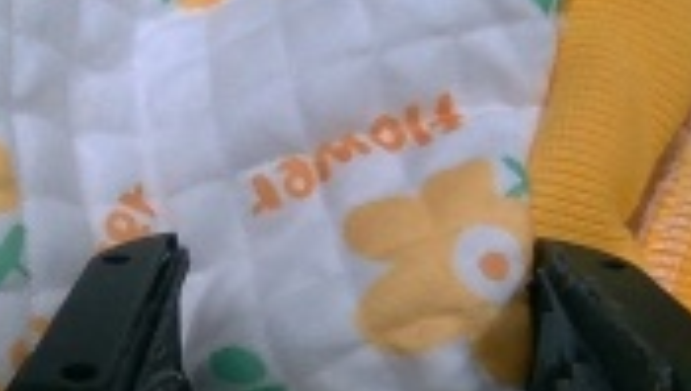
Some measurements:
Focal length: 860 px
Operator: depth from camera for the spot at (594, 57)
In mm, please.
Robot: Approx. 121 mm
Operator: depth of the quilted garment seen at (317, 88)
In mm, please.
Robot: Approx. 119 mm
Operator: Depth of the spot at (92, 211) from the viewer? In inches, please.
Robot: Approx. 4.0 in
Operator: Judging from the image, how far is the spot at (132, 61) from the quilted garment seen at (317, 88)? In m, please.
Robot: Approx. 0.025 m
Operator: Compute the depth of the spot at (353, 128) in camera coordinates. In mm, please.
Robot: Approx. 117 mm
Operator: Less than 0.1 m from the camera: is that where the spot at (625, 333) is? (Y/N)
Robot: Y
